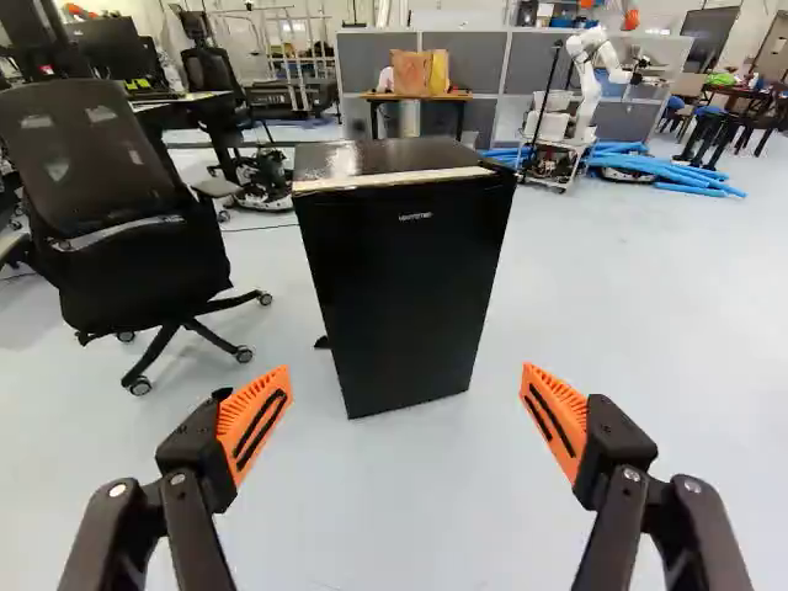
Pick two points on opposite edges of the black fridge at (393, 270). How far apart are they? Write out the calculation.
Physical span ≈ 44.7 cm
Endpoints: (315, 290), (501, 245)
Span in the image = √((501 - 315)² + (290 - 245)²) = 191 px
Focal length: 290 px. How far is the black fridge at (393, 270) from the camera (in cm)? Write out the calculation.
Depth = focal length × physical span / span in the image = 290 × 44.7 / 191 = 67.9 cm
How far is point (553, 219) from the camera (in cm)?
224.4
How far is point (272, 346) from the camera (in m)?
1.30
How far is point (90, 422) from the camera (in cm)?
102.5
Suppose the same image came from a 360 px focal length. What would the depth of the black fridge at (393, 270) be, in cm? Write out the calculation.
Depth = focal length × physical span / span in the image = 360 × 44.7 / 191 = 84.3 cm
